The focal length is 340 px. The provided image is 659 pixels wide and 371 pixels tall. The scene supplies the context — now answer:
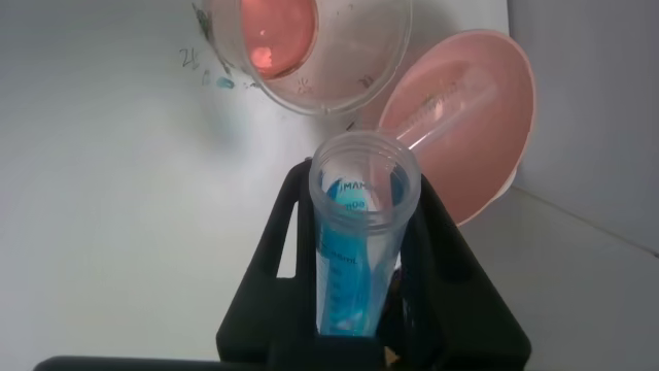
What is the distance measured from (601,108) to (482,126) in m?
0.096

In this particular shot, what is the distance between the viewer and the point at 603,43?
249 mm

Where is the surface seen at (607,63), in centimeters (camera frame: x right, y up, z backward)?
(21.5, 9.7, -25.4)

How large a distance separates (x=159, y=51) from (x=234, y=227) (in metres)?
0.138

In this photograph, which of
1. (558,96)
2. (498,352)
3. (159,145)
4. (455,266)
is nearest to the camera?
(498,352)

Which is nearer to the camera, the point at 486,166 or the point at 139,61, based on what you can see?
the point at 139,61

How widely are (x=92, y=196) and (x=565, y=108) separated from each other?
0.393 m

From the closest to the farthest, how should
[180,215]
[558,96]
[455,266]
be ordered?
1. [455,266]
2. [180,215]
3. [558,96]

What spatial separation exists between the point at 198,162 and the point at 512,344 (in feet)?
0.736

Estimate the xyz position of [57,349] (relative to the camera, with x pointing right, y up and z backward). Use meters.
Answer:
(-0.206, -0.122, -0.252)

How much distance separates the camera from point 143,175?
229 millimetres

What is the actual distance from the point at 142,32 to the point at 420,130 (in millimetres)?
211

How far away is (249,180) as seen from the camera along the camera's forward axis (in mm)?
264

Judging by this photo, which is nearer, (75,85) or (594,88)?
(75,85)

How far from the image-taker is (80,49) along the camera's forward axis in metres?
0.188

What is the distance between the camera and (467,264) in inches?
3.22

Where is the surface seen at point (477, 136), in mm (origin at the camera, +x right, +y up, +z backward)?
(132, 46, -292)

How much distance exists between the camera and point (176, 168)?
0.236 meters

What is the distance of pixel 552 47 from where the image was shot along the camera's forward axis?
284mm

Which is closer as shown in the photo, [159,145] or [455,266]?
[455,266]

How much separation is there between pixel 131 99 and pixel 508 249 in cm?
43.6

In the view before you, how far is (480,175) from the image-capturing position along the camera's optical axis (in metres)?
0.293

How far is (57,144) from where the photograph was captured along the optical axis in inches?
7.90
